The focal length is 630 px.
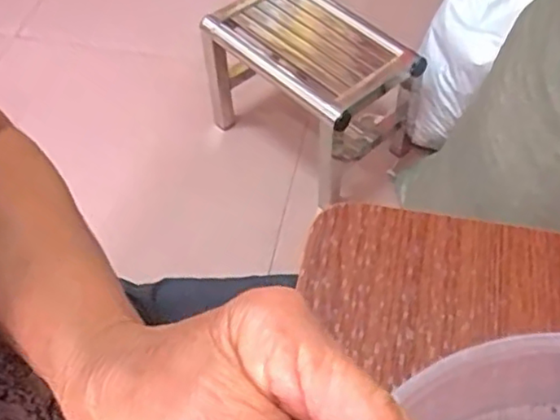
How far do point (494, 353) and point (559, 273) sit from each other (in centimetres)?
9.2

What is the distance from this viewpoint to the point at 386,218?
349 millimetres

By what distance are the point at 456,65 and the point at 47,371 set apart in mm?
806

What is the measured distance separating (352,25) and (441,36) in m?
0.136

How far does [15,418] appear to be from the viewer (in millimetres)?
307

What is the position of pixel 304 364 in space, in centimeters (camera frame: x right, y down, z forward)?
(0.7, 4.3, 17.4)

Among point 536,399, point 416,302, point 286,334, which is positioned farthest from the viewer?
point 416,302

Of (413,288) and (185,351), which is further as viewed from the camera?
(413,288)

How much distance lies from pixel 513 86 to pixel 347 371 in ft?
1.775

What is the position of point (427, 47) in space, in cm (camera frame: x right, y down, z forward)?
(23.5, -25.7, 99.7)

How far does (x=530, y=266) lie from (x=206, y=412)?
21.9 centimetres

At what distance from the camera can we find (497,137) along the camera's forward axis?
2.143ft

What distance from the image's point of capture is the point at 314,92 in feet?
2.922

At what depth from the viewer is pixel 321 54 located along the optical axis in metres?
0.940

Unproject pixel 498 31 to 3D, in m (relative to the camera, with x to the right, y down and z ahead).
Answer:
(0.310, -0.253, 0.880)

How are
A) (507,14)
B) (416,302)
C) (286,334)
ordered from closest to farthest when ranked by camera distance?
(286,334) → (416,302) → (507,14)

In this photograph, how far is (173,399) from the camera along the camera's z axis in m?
0.178

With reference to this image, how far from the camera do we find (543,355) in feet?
0.849

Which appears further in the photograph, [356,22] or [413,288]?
[356,22]

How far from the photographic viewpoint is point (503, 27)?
88.1cm

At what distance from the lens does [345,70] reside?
91.1 centimetres

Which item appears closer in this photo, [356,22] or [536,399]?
[536,399]

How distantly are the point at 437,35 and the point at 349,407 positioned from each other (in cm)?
89.1
